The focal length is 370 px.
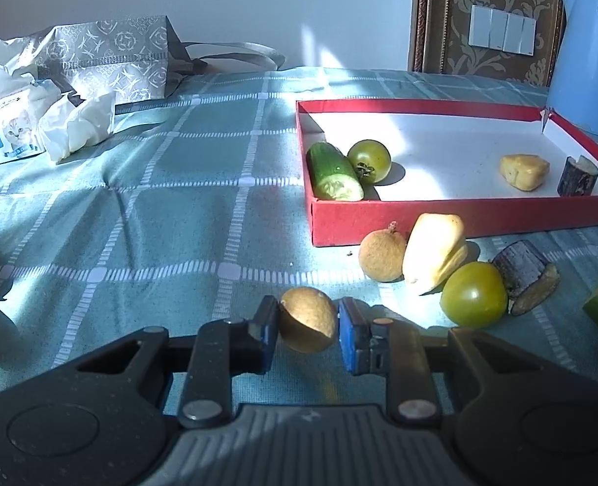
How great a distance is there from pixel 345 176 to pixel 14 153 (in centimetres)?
40.2

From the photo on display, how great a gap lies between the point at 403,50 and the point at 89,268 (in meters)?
0.715

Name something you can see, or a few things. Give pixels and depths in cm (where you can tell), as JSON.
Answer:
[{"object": "green tomato", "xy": [473, 294], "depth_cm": 16.3}, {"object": "red tray", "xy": [470, 218]}, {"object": "gift bag", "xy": [120, 55], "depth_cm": 41.3}, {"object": "small round brown fruit", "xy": [308, 320], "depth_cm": 13.6}, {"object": "cut cucumber", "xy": [334, 172], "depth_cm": 23.1}]

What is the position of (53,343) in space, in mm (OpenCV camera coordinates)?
(-136, 58, 165)

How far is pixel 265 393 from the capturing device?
0.493ft

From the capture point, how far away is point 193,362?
8.3 cm

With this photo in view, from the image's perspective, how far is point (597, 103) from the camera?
39.2 cm

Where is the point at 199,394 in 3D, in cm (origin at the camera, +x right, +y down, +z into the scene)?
(-2.0, 3.1, 6.8)

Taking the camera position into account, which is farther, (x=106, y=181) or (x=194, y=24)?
(x=194, y=24)

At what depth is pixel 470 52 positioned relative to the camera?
0.627 m

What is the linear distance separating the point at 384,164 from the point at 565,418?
0.234 metres

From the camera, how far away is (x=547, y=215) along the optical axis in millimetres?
222

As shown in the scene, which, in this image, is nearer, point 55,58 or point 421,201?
point 421,201

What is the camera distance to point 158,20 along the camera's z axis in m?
0.385

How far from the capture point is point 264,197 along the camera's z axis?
0.270m

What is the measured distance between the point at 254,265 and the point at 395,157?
175 mm

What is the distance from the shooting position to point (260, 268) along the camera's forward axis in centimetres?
21.3

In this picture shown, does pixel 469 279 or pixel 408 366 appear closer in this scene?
pixel 408 366
